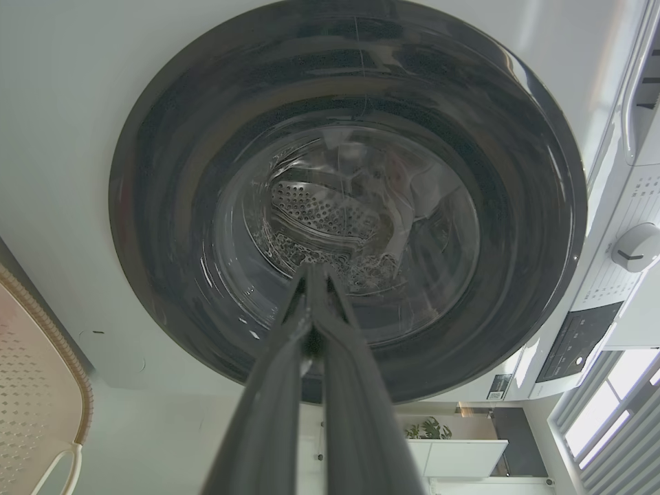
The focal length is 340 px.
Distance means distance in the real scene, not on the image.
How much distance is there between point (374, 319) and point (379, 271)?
0.243 ft

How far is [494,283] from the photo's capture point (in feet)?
1.271

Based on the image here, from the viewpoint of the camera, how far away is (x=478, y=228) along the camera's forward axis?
0.374 metres

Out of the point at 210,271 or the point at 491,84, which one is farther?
the point at 210,271

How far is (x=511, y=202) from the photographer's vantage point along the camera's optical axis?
1.095ft

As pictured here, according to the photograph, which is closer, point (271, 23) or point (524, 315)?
point (271, 23)

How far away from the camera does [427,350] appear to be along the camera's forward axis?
45.2 centimetres

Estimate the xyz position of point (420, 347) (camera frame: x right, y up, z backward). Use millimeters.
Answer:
(122, -135, -455)

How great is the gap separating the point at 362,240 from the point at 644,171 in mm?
269

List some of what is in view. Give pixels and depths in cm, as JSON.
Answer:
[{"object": "white control knob", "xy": [640, 246], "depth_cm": 31.5}]

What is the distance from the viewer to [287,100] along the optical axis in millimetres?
306

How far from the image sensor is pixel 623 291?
1.174ft

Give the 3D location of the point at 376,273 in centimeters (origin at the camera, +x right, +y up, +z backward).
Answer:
(6.2, -3.6, -45.0)

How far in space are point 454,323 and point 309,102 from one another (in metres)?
0.314

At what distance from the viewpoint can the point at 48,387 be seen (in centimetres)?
38.2

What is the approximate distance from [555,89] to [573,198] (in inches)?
3.75

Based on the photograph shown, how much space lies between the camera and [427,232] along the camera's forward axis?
40.4cm
